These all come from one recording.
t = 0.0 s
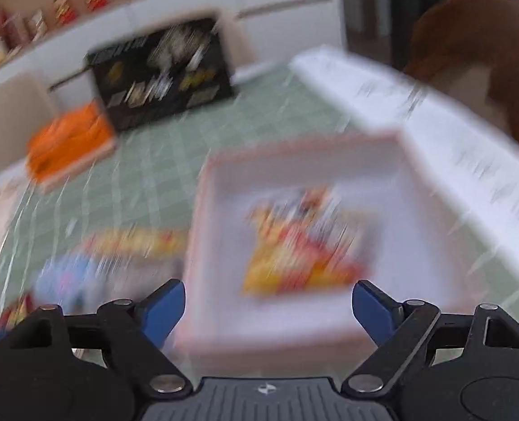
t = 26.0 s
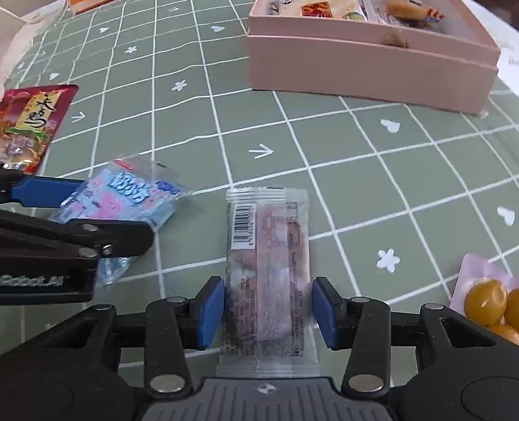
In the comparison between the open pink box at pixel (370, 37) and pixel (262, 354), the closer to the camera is pixel (262, 354).
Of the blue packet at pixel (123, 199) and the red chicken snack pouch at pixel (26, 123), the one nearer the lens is the blue packet.
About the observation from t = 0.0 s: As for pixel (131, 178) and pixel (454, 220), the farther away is pixel (131, 178).
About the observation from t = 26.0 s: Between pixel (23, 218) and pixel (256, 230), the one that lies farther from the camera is pixel (256, 230).
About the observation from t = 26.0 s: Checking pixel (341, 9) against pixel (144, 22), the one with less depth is pixel (341, 9).
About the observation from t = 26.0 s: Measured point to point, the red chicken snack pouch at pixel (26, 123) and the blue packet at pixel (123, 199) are 171 mm apart.
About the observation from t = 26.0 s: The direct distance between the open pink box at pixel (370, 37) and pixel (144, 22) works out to 301 mm.
